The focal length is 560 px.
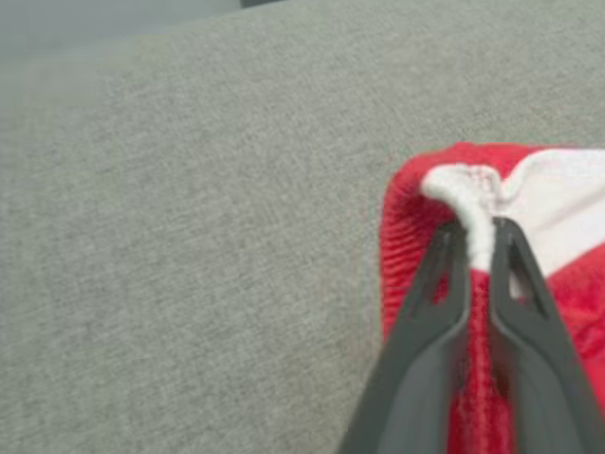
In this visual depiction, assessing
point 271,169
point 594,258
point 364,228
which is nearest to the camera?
point 594,258

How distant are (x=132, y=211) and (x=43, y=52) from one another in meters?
0.417

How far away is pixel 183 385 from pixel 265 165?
0.083 meters

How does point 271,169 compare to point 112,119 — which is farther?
point 112,119

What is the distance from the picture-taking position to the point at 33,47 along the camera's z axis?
55.1cm

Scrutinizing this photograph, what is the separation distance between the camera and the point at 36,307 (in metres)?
0.189

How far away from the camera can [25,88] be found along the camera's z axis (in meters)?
0.268

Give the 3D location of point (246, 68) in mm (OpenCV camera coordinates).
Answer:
(-24, -71, 258)

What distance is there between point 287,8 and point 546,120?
0.519 feet

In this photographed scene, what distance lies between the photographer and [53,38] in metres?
0.552

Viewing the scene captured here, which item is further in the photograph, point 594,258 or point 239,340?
point 239,340

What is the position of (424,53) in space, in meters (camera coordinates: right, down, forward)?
(0.056, -0.081, 0.250)

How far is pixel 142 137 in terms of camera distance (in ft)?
0.759

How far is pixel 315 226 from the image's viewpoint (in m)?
0.194

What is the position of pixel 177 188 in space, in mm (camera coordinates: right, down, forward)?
(-42, -14, 211)

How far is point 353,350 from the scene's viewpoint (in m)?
0.166

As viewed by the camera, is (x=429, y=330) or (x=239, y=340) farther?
(x=239, y=340)

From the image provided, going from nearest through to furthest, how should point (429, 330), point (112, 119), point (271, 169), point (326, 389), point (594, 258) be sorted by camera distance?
point (429, 330)
point (594, 258)
point (326, 389)
point (271, 169)
point (112, 119)

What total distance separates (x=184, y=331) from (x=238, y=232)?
3.7 centimetres

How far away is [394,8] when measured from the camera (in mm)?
285

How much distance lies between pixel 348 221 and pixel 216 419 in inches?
2.87

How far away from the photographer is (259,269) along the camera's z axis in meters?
0.187

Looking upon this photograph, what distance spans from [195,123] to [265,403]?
119mm
